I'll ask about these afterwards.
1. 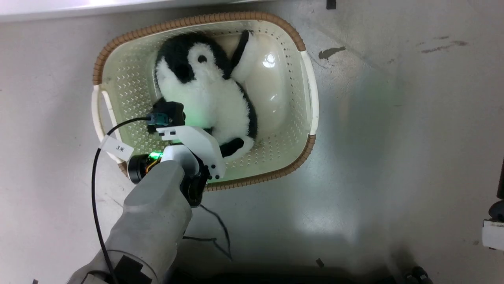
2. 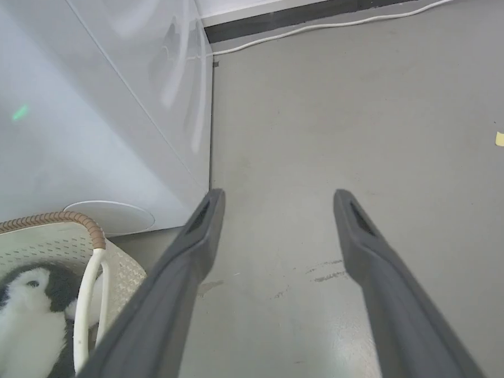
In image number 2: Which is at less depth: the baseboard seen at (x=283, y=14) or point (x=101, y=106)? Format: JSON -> {"answer": "point (x=101, y=106)"}
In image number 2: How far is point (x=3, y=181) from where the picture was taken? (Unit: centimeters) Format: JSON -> {"answer_cm": 29.6}
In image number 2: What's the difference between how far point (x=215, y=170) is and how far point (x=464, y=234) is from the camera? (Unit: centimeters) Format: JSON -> {"answer_cm": 15.0}
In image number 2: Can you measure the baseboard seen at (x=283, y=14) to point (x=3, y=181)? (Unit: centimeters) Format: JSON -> {"answer_cm": 64.3}
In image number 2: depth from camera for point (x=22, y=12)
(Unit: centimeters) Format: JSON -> {"answer_cm": 16.2}
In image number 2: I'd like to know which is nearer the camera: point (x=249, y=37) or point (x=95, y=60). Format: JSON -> {"answer": "point (x=95, y=60)"}
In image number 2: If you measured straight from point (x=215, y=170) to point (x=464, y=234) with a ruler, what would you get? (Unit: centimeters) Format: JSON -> {"answer_cm": 40.6}
